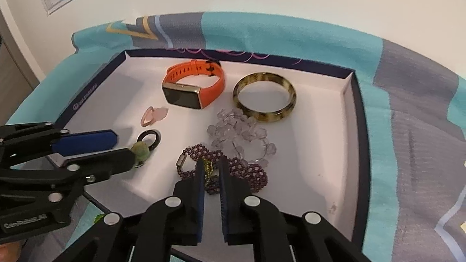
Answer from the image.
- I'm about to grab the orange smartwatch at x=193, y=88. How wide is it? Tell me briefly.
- Roughly 6.3cm.
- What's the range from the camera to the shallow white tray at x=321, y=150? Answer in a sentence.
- Its depth is about 14.0cm.
